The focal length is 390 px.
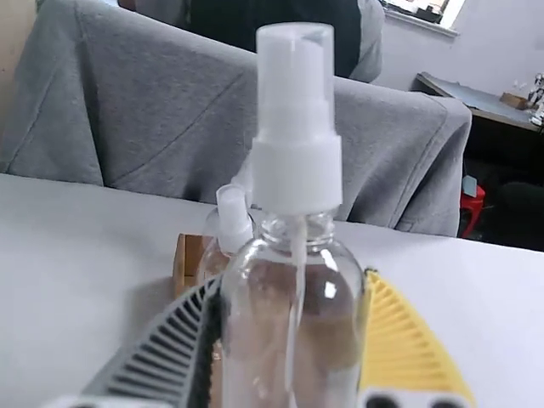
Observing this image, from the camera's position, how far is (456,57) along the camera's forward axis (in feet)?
7.819

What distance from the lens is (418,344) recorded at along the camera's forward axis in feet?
0.288

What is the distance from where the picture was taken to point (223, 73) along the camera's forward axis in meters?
0.366

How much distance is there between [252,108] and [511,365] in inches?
13.71

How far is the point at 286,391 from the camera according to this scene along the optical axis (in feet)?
0.328

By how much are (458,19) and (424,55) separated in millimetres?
258

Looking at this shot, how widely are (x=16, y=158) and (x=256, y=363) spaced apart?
38.6cm

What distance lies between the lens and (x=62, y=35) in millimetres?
336

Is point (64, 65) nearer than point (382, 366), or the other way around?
point (382, 366)

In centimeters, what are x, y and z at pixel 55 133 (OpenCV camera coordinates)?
(-20.8, -6.9, 38.1)

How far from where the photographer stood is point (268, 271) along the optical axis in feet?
0.312

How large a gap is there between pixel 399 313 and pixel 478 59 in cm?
278.4

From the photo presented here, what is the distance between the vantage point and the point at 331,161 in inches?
3.50

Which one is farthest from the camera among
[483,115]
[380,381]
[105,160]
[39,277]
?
[483,115]

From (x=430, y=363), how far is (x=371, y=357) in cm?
1.2

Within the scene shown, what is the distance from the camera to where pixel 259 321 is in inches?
3.76

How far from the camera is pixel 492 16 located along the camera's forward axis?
7.379ft

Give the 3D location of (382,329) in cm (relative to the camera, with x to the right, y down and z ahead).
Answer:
(2.8, 3.1, 9.4)

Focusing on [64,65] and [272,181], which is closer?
[272,181]

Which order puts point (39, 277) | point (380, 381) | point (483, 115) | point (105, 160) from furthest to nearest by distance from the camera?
point (483, 115) > point (105, 160) > point (39, 277) > point (380, 381)

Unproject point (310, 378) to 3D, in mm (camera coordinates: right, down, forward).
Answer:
(11, 44, 97)

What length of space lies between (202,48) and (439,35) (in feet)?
7.881

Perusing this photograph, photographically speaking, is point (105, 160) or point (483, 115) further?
point (483, 115)
